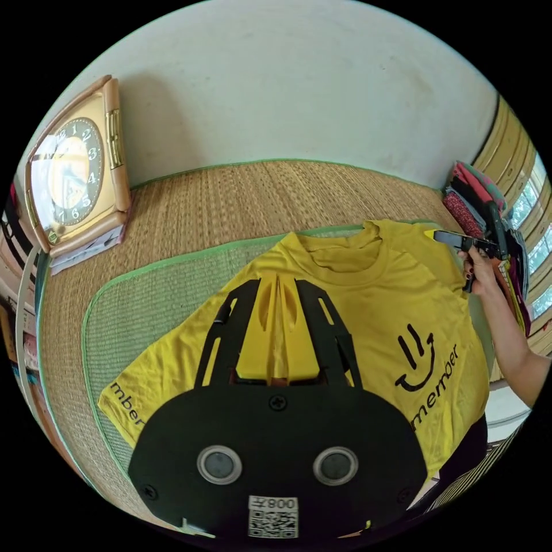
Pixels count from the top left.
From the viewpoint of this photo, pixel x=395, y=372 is 203 mm away.
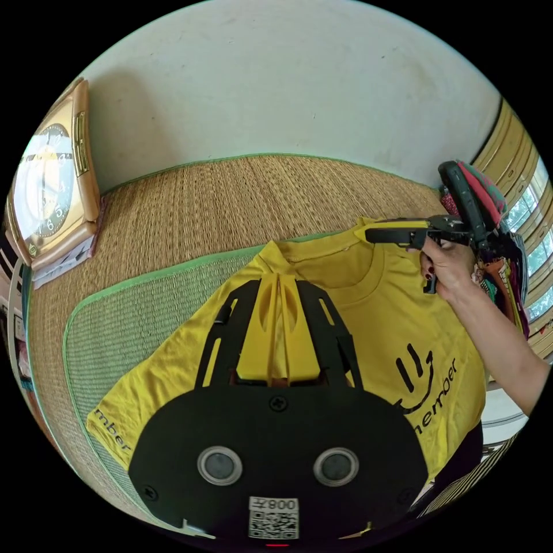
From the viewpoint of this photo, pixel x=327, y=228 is 282 mm away.
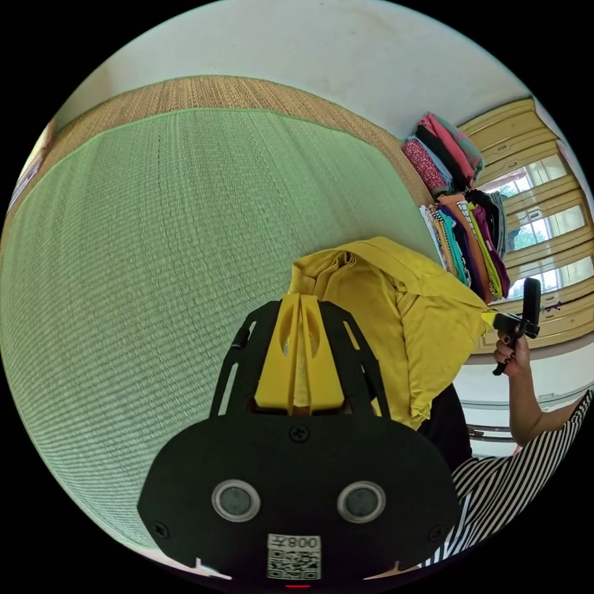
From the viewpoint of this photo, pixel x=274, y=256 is 173 mm away.
